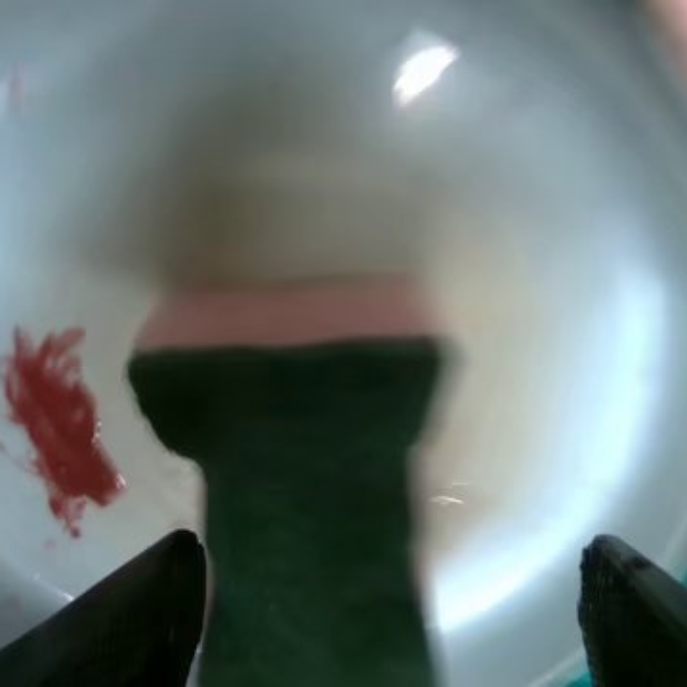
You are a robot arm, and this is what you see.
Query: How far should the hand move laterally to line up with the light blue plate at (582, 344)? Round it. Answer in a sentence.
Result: The left/right gap between the gripper fingers and the light blue plate at (582, 344) measures 0.04 m right.
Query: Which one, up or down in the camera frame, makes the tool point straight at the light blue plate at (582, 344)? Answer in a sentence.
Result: In the wrist camera image, pointing straight at the light blue plate at (582, 344) requires the gripper to move up.
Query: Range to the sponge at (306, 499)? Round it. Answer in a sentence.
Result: The depth of the sponge at (306, 499) is 0.11 m.
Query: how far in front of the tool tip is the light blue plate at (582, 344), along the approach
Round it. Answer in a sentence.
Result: The along-axis distance from the fingertips to the light blue plate at (582, 344) works out to 0.05 m.
